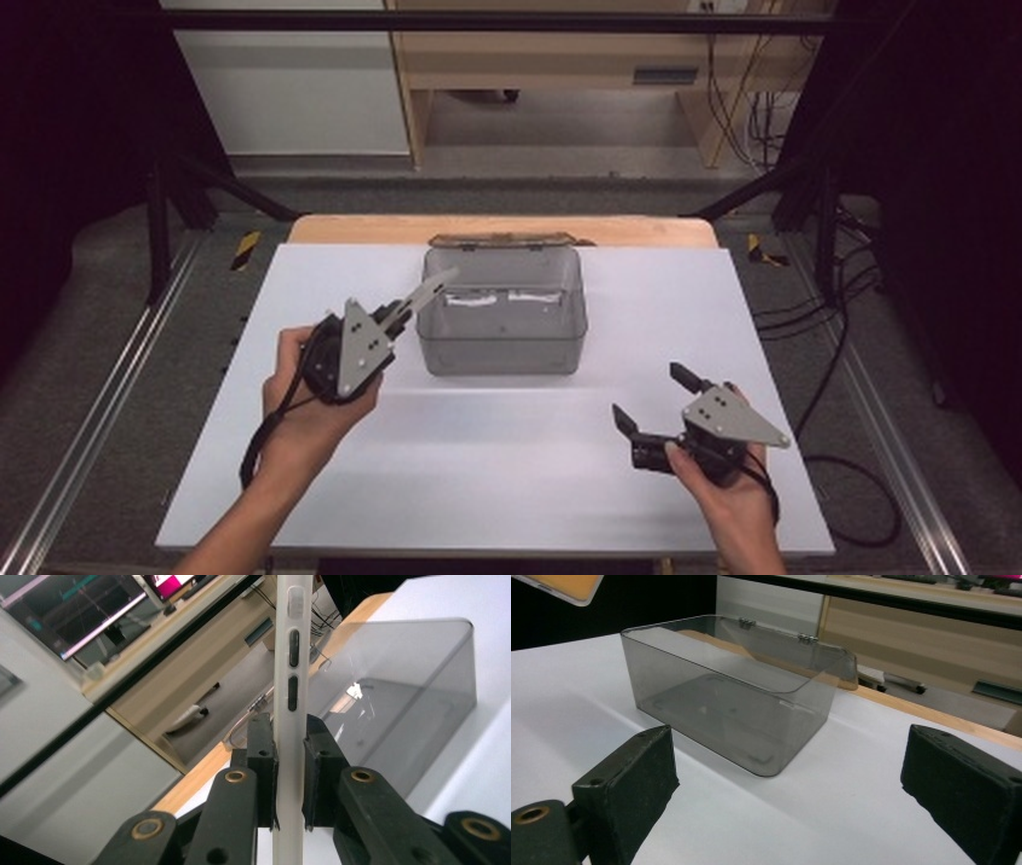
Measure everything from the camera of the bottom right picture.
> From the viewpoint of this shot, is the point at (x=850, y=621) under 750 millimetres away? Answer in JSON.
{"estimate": false}
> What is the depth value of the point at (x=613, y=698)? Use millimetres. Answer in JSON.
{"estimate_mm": 361}
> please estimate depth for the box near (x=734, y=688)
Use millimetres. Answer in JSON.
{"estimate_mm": 230}
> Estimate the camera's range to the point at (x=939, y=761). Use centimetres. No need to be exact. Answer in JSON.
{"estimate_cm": 8}
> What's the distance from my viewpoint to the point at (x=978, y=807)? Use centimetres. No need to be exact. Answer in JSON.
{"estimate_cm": 7}
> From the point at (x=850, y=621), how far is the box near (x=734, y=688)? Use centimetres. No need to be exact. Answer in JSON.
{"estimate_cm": 132}
